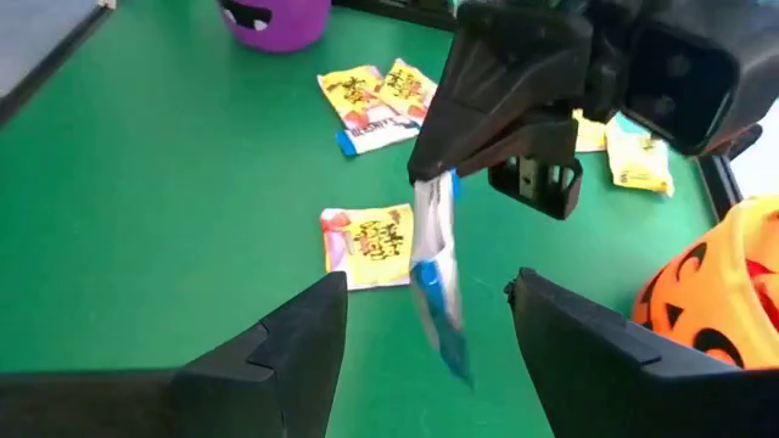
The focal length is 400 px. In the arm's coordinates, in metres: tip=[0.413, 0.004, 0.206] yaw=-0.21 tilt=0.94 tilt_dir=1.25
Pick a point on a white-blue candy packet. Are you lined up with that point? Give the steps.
White-blue candy packet: pixel (433, 260)
Going straight down, the gripper lands at: (366, 400)
Offset right in the image ≈ 0.006 m
Offset up in the image ≈ 0.019 m
Image right, in the arm's axes = (cos(yaw), sin(yaw)) = (cos(-0.21), sin(-0.21)) = (0.978, -0.208)
Image up, in the arm's axes = (-sin(yaw), cos(yaw)) = (0.208, 0.978)
Move = offset right × image right + offset up × image up = 0.006 × (0.978, -0.208) + 0.019 × (0.208, 0.978) = (0.010, 0.017) m
Goal = tip + move = (0.413, 0.004) + (0.010, 0.017) = (0.423, 0.021) m
Length of the move = √(0.010² + 0.017²) = 0.01972 m
Lined up (within 0.02 m)? 0.01972 < 0.02, so yes
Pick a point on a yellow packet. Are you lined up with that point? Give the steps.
Yellow packet: pixel (369, 235)
Going straight down, the gripper lands at: (366, 400)
Offset right in the image ≈ -0.004 m
Offset up in the image ≈ 0.131 m
Image right, in the arm's axes = (cos(yaw), sin(yaw)) = (cos(-0.21), sin(-0.21)) = (0.978, -0.208)
Image up, in the arm's axes = (-sin(yaw), cos(yaw)) = (0.208, 0.978)
Move = offset right × image right + offset up × image up = -0.004 × (0.978, -0.208) + 0.131 × (0.208, 0.978) = (0.023, 0.129) m
Goal = tip + move = (0.413, 0.004) + (0.023, 0.129) = (0.436, 0.133) m
Length of the move = √(0.023² + 0.129²) = 0.131 m
Lined up (within 0.02 m)? 0.131 ≥ 0.02, so no
